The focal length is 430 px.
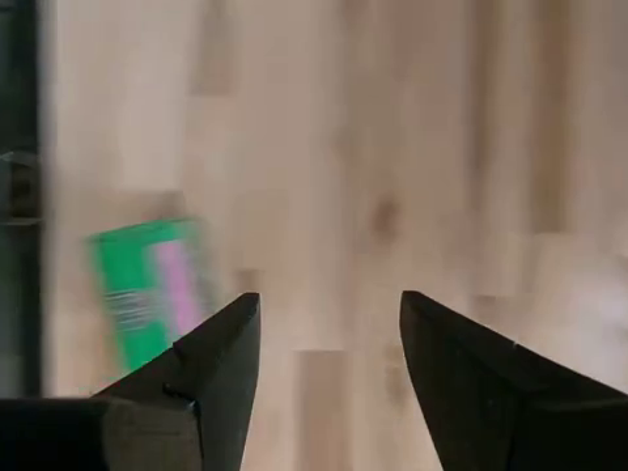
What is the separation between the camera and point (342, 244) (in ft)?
1.072

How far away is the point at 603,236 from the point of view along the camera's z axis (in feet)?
1.153

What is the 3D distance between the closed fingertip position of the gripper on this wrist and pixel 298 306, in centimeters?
21.8

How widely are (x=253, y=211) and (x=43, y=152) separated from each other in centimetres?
15.7

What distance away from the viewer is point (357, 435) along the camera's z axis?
0.332 meters

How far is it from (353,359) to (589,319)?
196mm

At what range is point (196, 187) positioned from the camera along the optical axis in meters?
0.313

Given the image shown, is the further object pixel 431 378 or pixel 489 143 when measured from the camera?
pixel 489 143

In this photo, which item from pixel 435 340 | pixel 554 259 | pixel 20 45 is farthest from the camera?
pixel 554 259

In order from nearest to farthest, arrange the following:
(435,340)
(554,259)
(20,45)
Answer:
1. (435,340)
2. (20,45)
3. (554,259)

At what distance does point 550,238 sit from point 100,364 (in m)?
0.362

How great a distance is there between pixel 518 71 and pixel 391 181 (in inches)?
5.26

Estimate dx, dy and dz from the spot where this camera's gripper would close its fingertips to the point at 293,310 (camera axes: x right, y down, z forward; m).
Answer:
(-0.021, 0.038, 0.214)

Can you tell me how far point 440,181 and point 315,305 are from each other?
13.6cm

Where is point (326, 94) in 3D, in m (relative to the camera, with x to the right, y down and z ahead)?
(0.009, -0.106, 0.322)

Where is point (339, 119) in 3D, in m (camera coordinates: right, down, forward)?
(0.019, -0.088, 0.324)

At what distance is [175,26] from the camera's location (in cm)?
30.8

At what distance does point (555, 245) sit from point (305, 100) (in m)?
0.229

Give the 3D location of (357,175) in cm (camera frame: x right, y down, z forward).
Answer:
(3.3, -4.5, 32.7)

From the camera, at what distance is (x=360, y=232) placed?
32.8 cm

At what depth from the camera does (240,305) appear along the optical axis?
0.096 metres

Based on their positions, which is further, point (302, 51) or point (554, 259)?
point (554, 259)

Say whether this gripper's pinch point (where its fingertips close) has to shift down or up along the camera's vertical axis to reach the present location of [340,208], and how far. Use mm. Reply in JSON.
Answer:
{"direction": "up", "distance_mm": 39}

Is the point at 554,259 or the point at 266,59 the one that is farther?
the point at 554,259

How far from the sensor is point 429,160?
33.3cm

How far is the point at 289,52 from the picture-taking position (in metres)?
0.318

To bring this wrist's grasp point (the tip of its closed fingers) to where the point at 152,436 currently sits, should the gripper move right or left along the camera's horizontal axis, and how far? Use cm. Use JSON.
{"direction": "left", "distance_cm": 2.3}
